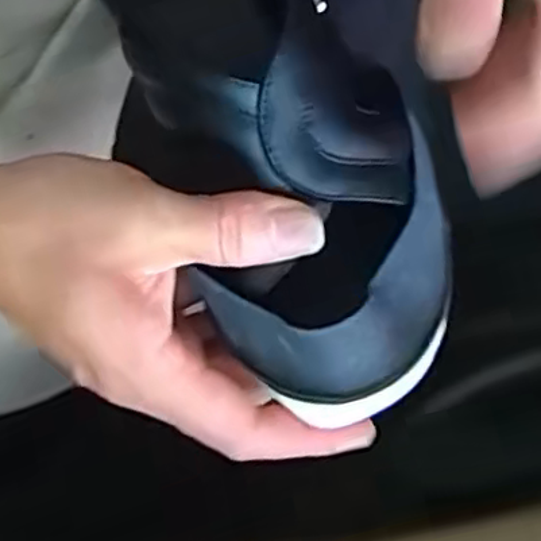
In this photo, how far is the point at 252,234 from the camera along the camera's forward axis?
264 mm

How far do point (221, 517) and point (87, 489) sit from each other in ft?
0.495

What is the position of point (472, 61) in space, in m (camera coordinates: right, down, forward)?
(0.061, -0.064, 0.235)

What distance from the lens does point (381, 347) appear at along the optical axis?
0.861ft

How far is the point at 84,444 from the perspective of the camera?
90.2cm

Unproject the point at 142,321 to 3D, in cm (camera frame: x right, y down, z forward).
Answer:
(-4.1, 1.6, 25.9)

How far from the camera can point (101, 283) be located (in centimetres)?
25.0

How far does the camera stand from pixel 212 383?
0.270 metres

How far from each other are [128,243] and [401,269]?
0.306ft

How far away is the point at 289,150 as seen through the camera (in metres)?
0.273

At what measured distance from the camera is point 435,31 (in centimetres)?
24.0

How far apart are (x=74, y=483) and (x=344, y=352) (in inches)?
27.36

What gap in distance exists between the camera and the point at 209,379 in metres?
0.270

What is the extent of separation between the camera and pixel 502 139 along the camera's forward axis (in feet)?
0.974

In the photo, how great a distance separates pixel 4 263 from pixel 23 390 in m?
0.249

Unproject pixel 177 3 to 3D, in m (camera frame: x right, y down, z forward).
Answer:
(-0.043, -0.122, 0.349)
